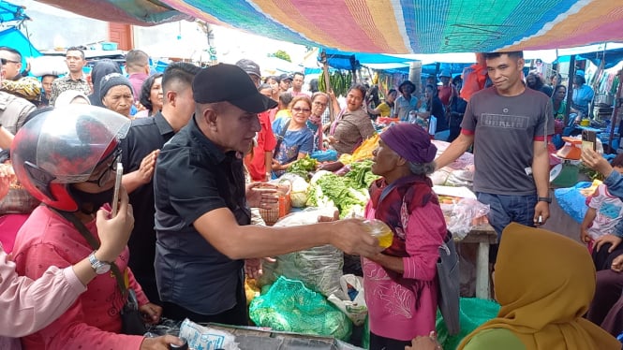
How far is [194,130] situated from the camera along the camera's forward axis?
1.98 m

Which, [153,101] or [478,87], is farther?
[478,87]

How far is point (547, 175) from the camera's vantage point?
11.8 feet

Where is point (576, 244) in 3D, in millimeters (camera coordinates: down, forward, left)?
(243, 1625, -922)

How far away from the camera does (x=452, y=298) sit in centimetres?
248

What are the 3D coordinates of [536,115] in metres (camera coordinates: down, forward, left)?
(-0.44, 3.46, -1.66)

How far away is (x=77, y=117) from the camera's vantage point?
1.65 m

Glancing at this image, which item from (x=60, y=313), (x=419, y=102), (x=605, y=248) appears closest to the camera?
(x=60, y=313)

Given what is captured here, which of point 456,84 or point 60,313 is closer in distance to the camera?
point 60,313

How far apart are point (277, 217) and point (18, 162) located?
7.84ft

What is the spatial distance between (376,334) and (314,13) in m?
1.70

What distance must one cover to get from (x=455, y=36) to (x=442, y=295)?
1335 mm

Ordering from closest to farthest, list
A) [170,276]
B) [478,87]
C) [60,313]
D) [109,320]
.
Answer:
[60,313] → [109,320] → [170,276] → [478,87]

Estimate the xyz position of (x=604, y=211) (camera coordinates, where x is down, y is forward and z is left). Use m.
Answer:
(0.30, 3.85, -2.42)

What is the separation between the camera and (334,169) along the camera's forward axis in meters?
5.12

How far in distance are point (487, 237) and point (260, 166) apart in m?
2.62

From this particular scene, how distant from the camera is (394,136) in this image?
8.25ft

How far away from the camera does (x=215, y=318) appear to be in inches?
85.4

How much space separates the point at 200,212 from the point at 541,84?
777cm

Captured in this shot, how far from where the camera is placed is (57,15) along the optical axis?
19.4m

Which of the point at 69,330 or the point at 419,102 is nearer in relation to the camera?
the point at 69,330

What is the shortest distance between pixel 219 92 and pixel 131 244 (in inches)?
50.8

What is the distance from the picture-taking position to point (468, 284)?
12.7ft
